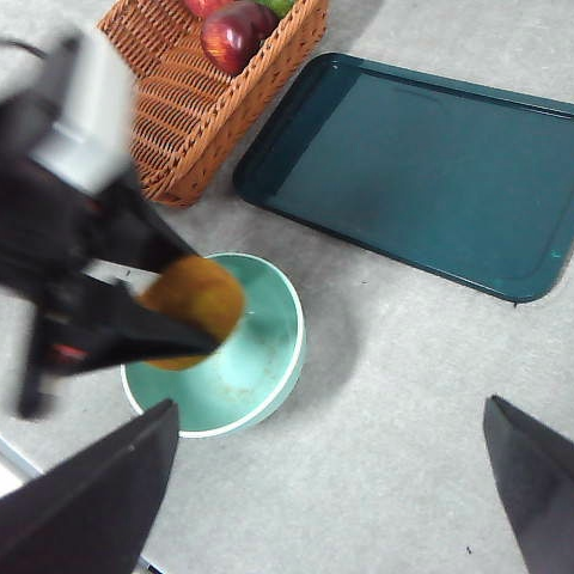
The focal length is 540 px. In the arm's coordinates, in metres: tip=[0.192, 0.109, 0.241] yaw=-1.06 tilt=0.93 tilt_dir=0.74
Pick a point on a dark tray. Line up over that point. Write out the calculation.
Dark tray: at (428, 166)
Spot straight below the gripper: (439, 527)
Gap right in the picture ≈ 0.016 m (measured in the arm's xy plane; from this camera angle, the point appears left of the landing spot)
Gap up in the picture ≈ 0.253 m
Picture right, in the arm's axes = (cos(yaw), sin(yaw)) = (cos(-1.06), sin(-1.06)) = (0.489, -0.872)
Picture up, in the arm's axes = (-sin(yaw), cos(yaw)) = (0.872, 0.489)
Move = gap right × picture right + gap up × picture up = 0.016 × (0.489, -0.872) + 0.253 × (0.872, 0.489) = (0.228, 0.110) m
Goal = tip + move = (0.192, 0.109) + (0.228, 0.110) = (0.420, 0.219) m
Distance to move = √(0.228² + 0.110²) = 0.253 m
Lined up already (within 0.02 m)? 0.253 ≥ 0.02, so no
